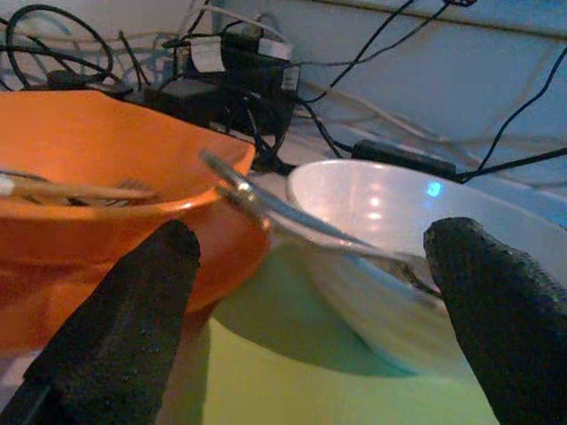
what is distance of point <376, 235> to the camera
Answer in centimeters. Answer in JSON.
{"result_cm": 21.5}
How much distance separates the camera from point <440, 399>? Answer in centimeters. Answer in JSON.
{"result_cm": 14.8}
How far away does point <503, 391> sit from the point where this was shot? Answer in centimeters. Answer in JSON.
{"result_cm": 6.7}
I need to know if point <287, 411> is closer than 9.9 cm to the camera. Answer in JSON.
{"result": false}
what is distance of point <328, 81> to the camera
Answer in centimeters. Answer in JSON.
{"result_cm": 54.0}
